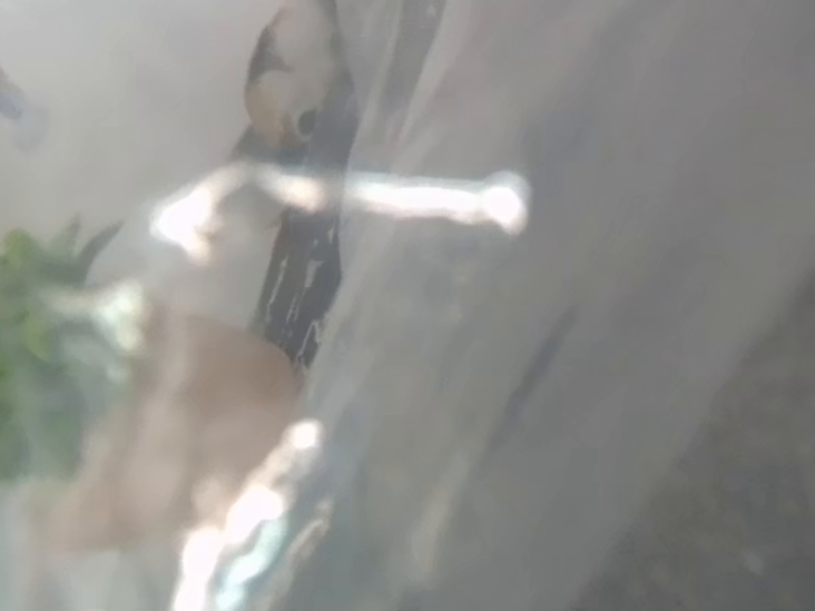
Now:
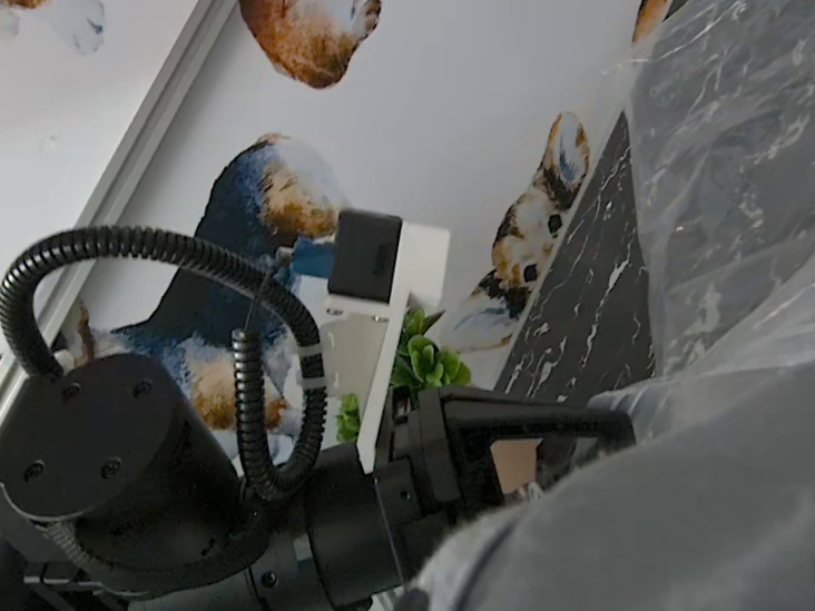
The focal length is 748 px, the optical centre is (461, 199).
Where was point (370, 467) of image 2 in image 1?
out of view
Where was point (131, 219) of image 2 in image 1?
out of view
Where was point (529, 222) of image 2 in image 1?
[297, 47]
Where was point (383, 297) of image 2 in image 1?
moved
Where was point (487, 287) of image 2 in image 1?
[246, 151]
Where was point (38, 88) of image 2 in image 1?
out of view
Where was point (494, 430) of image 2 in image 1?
moved
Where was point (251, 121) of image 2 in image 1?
out of view
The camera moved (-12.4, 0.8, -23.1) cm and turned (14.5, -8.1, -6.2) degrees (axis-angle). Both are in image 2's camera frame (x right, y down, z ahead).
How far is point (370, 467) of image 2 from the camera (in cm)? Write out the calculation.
Match in image 1: out of view, so can't triangulate
Depth by eye ≈ 28.1 cm
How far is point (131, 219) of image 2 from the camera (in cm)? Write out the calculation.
Match in image 1: out of view, so can't triangulate
Depth by eye ≈ 70.9 cm
